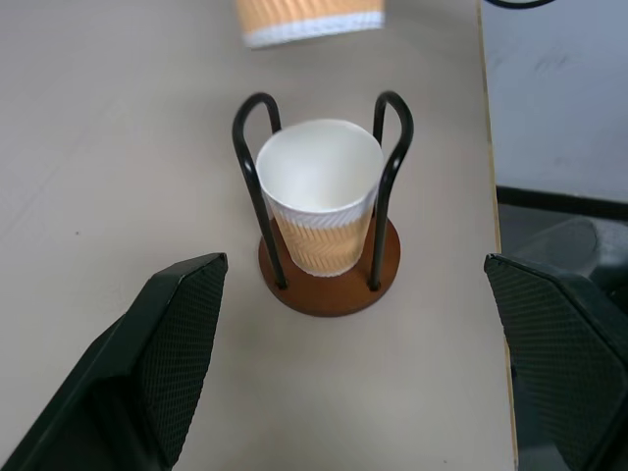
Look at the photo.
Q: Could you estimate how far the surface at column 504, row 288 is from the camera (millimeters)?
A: ~95 mm
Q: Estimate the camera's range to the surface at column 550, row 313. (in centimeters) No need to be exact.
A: ~7 cm
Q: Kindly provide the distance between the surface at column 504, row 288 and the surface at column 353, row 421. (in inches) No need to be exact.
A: ~6 in
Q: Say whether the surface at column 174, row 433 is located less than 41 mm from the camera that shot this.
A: no
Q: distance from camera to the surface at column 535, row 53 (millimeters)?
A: ~642 mm
